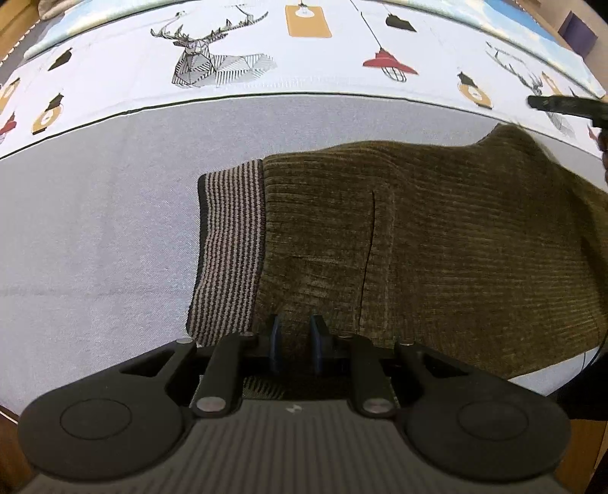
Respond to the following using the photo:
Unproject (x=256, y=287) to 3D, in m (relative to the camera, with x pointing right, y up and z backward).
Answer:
(-0.022, -0.018, -0.155)

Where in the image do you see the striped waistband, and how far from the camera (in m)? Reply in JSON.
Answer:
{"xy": [228, 247], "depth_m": 0.160}

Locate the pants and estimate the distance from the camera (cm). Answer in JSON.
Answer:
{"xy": [418, 243], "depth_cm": 19.7}

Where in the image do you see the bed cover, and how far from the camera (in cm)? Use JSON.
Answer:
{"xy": [95, 228], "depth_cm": 21.7}

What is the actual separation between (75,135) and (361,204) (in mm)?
338

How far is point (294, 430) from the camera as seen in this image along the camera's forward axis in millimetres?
53

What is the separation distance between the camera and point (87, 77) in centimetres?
27.3

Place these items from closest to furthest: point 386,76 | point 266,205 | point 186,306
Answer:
1. point 266,205
2. point 186,306
3. point 386,76

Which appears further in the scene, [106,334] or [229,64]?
[229,64]

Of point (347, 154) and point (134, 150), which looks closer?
point (347, 154)

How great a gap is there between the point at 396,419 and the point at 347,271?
0.116 meters

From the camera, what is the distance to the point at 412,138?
10.41 inches

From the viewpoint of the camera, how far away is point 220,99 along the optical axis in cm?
26.4

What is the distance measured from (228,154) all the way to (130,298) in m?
0.154

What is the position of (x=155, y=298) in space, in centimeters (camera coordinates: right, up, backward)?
(-11.2, -3.5, -20.5)

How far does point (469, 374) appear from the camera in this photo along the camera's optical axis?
2.70 inches

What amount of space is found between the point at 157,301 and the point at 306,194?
141mm

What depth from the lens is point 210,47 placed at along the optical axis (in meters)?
0.291

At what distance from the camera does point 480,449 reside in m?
0.039

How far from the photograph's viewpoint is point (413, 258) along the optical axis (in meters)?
0.193
